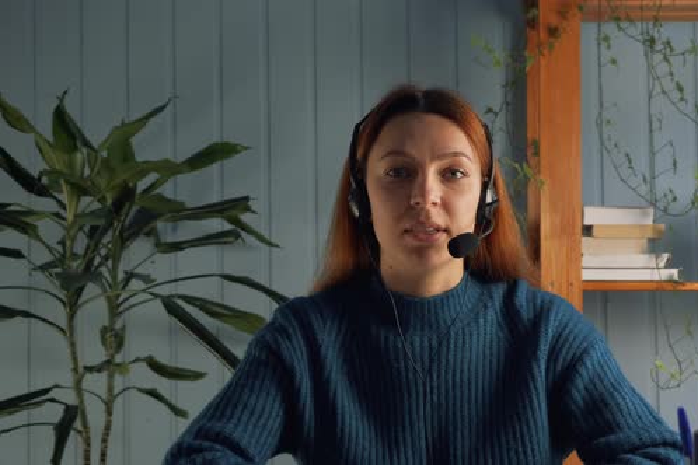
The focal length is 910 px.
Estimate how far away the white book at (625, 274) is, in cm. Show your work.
Endpoints: (582, 274), (679, 274)
Physical size ≈ 24.9 cm
Size in pixels = 679 − 582 = 97 px
Distance = focal length × physical size / size in pixels = 910 × 24.9 / 97 = 233.6 cm
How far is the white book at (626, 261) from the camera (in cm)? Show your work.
Endpoints: (582, 261), (668, 260)
Physical size ≈ 22.2 cm
Size in pixels = √((668 − 582)² + (261 − 260)²) = 86 px
Distance = focal length × physical size / size in pixels = 910 × 22.2 / 86 = 234.9 cm
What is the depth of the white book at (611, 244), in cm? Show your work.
Endpoints: (581, 245), (648, 245)
Physical size ≈ 17.2 cm
Size in pixels = 648 − 581 = 67 px
Distance = focal length × physical size / size in pixels = 910 × 17.2 / 67 = 233.6 cm
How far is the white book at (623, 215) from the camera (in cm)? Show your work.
Endpoints: (582, 215), (654, 215)
Physical size ≈ 18.5 cm
Size in pixels = 654 − 582 = 72 px
Distance = focal length × physical size / size in pixels = 910 × 18.5 / 72 = 233.8 cm
